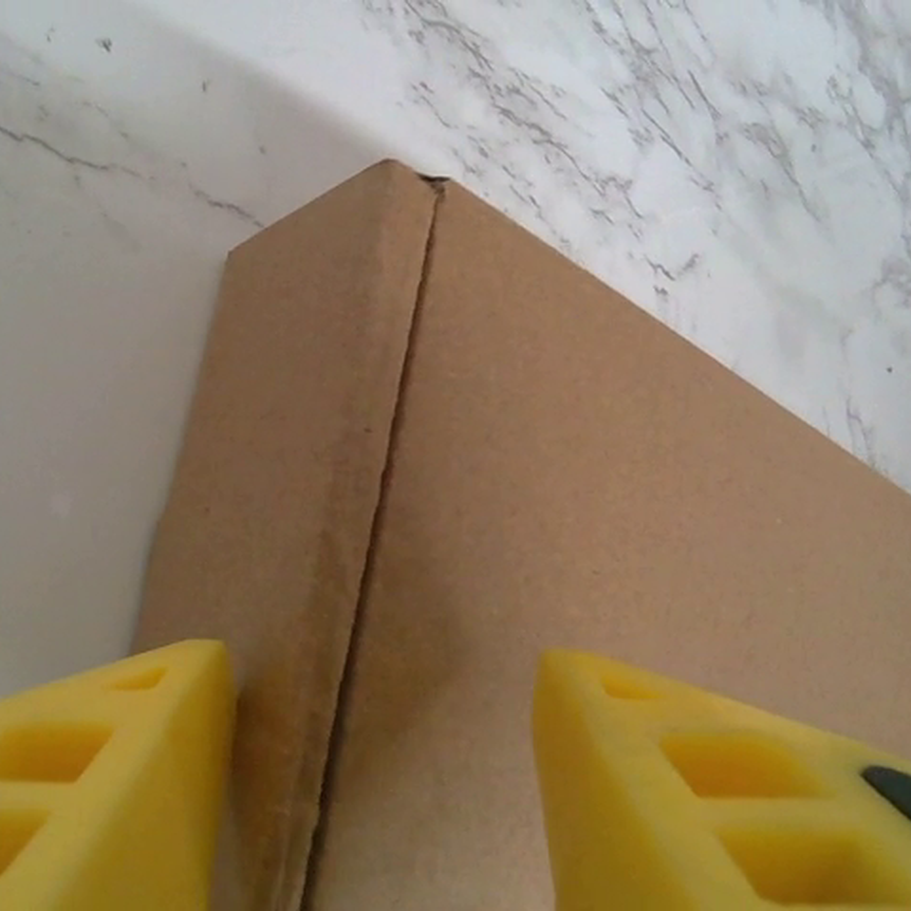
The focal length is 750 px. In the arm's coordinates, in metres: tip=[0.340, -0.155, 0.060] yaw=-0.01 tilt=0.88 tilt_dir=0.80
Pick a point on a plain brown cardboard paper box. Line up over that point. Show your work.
Plain brown cardboard paper box: at (460, 465)
Spot straight below the gripper: (383, 682)
Offset right in the picture ≈ 0.013 m
Offset up in the picture ≈ 0.028 m
Picture right, in the arm's axes = (cos(yaw), sin(yaw)) = (cos(-0.01), sin(-0.01)) = (1.000, -0.010)
Picture up, in the arm's axes = (-sin(yaw), cos(yaw)) = (0.010, 1.000)
Move = offset right × picture right + offset up × picture up = 0.013 × (1.000, -0.010) + 0.028 × (0.010, 1.000) = (0.013, 0.028) m
Target = tip + move = (0.340, -0.155) + (0.013, 0.028) = (0.353, -0.127) m
Distance to move = √(0.013² + 0.028²) = 0.031 m
Lined up before the move (within 0.02 m)? 0.031 ≥ 0.02, so no
